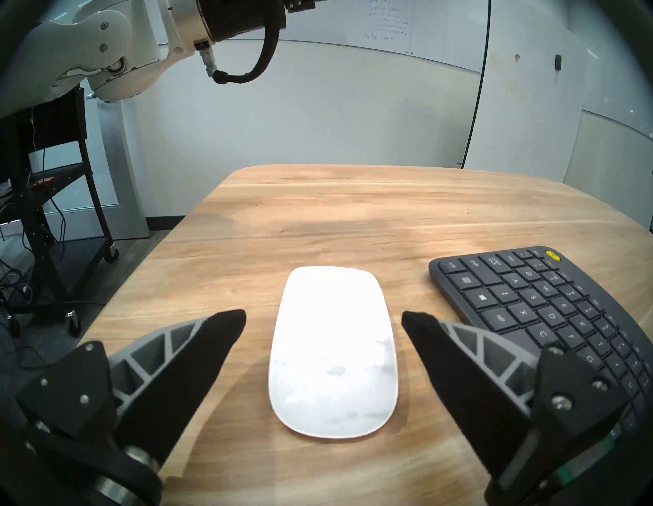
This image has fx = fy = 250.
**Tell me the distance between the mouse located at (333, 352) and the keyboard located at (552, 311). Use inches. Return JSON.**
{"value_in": 5.5}

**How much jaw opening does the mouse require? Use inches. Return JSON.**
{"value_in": 2.4}

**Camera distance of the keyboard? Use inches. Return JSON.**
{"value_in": 5.2}

